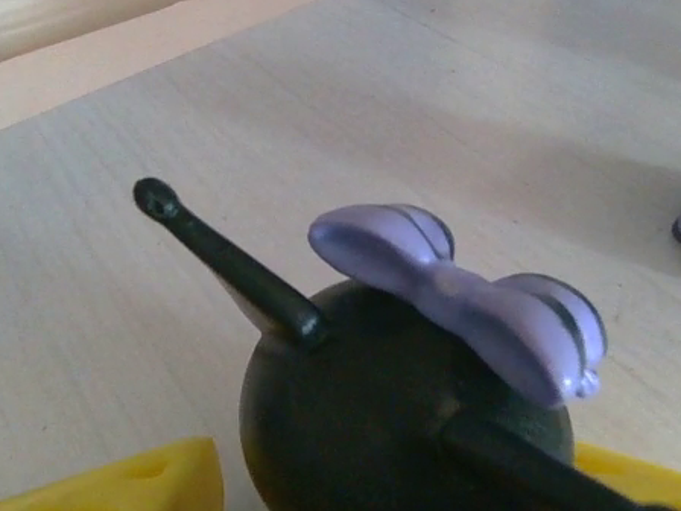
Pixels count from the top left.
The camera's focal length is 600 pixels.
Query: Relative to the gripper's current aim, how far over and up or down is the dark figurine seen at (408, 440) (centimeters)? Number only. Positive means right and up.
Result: (0.3, 2.9)
